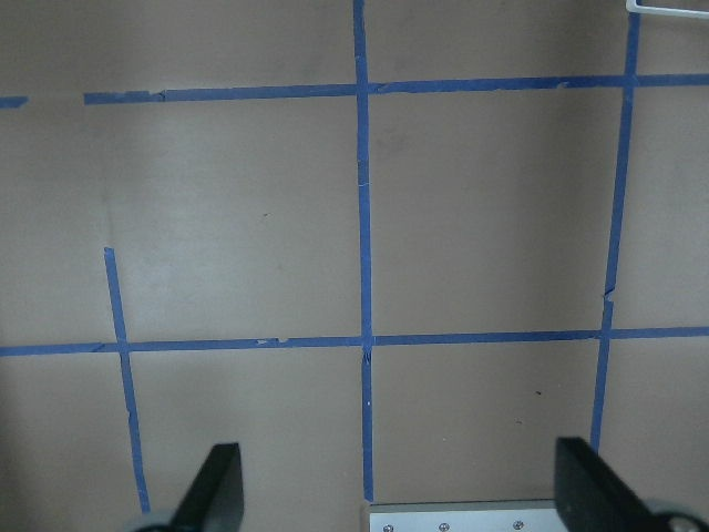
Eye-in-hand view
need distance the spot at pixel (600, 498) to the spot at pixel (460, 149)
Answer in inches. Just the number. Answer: 15.4
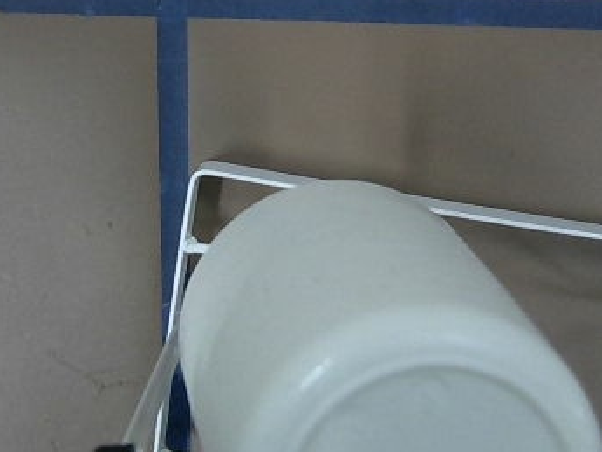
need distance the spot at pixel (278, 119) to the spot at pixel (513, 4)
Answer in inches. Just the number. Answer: 3.3
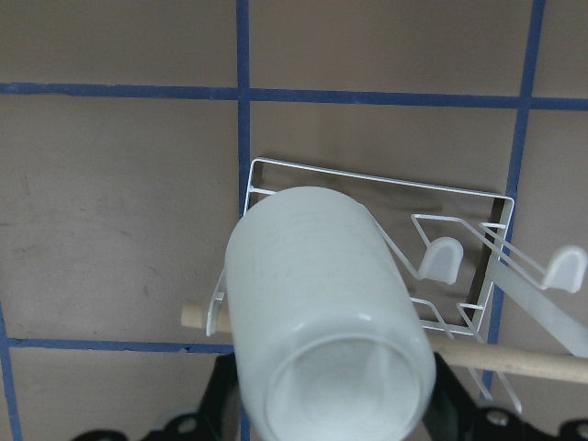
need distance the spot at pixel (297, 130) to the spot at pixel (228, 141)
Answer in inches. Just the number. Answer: 2.4
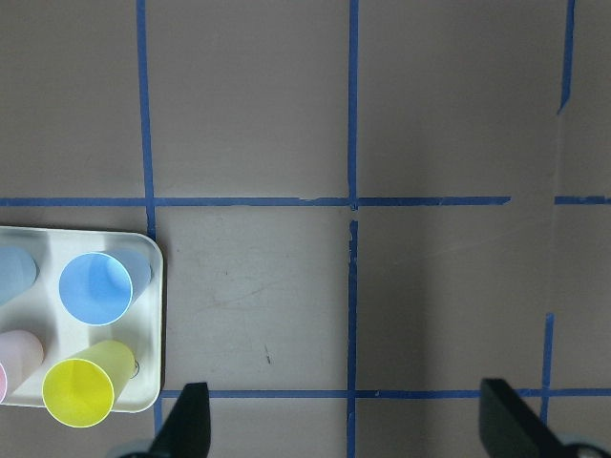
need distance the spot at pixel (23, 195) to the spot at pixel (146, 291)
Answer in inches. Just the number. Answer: 7.2
